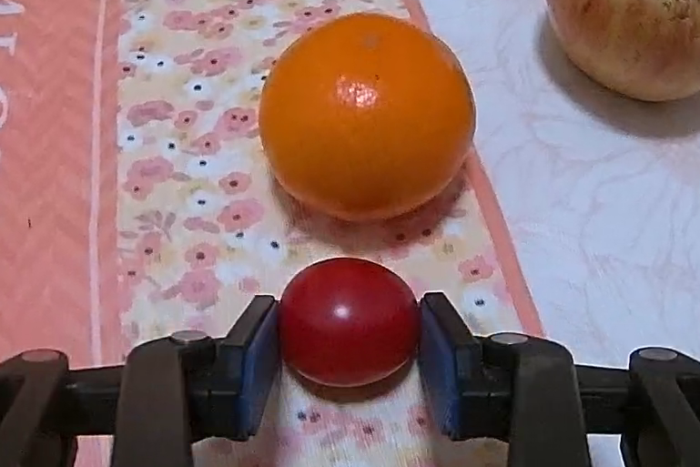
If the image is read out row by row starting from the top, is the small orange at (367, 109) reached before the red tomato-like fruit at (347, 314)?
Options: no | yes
yes
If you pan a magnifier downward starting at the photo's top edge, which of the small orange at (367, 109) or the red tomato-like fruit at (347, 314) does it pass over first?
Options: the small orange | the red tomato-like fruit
the small orange
